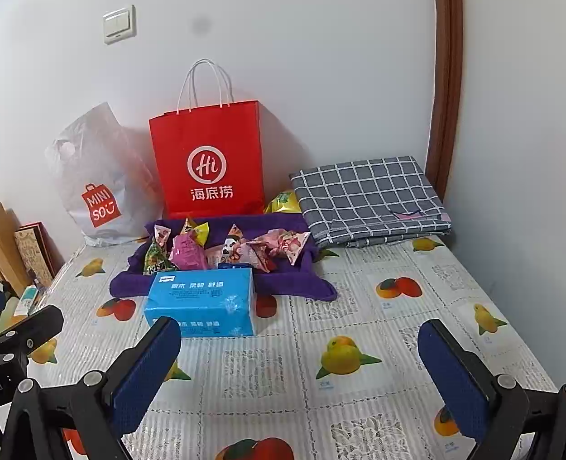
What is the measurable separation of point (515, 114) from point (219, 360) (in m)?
0.686

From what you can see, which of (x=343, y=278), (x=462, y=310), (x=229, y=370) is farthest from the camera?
(x=343, y=278)

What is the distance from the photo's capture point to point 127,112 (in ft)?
1.867

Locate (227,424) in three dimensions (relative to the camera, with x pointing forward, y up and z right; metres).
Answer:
(0.252, -0.214, -0.065)

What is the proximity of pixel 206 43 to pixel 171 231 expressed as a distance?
0.437m

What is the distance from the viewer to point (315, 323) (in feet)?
1.263

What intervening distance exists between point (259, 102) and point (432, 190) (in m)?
0.478

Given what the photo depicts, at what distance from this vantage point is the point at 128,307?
418 millimetres

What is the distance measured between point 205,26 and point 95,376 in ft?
2.185

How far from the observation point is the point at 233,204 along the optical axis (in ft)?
1.992

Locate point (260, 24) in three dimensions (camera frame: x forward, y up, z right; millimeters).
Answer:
(497, 458, -57)

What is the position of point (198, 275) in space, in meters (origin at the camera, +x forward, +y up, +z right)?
(0.398, -0.067, -0.126)

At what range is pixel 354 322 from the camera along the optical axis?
14.84 inches

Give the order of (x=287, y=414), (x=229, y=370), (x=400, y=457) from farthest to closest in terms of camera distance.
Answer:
1. (x=229, y=370)
2. (x=287, y=414)
3. (x=400, y=457)

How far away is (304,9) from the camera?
1.584ft

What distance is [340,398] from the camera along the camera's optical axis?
0.901 feet

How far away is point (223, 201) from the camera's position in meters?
0.602

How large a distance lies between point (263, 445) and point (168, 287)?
0.812 feet

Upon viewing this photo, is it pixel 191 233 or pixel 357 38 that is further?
pixel 357 38

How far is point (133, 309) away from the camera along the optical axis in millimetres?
414

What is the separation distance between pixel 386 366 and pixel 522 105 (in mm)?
542

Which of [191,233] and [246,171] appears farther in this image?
[246,171]
